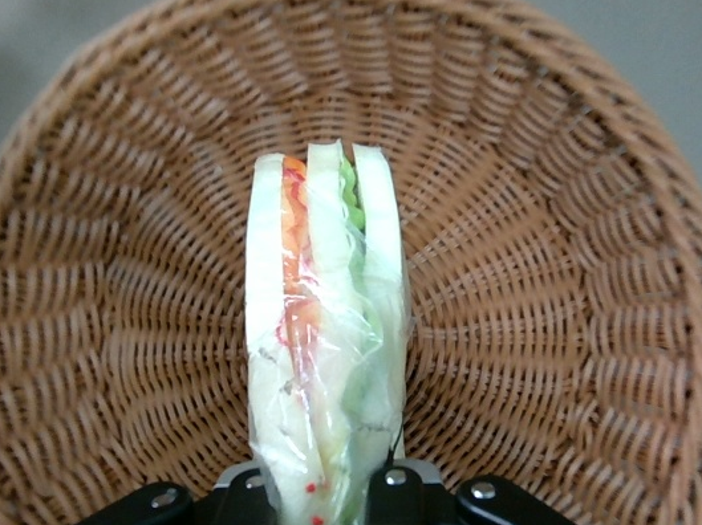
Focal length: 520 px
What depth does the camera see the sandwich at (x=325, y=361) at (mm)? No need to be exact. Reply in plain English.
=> About 129 millimetres.
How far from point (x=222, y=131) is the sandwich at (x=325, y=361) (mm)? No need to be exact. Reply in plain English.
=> Around 148 millimetres.
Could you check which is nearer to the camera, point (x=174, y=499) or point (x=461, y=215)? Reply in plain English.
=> Point (x=174, y=499).
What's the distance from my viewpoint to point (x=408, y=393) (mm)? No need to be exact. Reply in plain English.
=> 231 millimetres, roughly.
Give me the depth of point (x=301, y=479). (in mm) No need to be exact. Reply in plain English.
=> Around 116 millimetres.
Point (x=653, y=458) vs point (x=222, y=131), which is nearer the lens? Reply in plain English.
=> Point (x=653, y=458) is closest.
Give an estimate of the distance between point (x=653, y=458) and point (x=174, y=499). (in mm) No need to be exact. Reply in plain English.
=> Close to 171 millimetres.
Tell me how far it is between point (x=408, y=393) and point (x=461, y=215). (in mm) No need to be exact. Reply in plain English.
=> Roughly 83 millimetres in a straight line.
